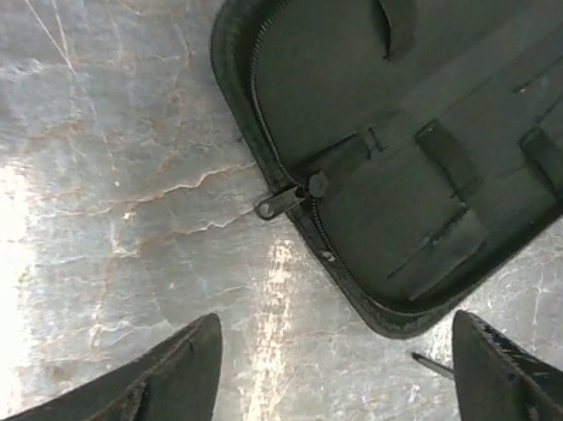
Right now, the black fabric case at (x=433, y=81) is 182 mm from the gripper tips.
